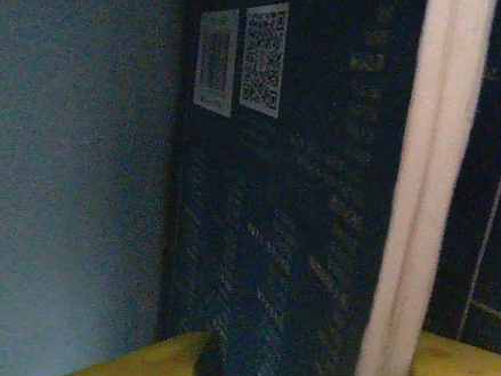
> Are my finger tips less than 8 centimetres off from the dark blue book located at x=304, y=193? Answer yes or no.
Yes
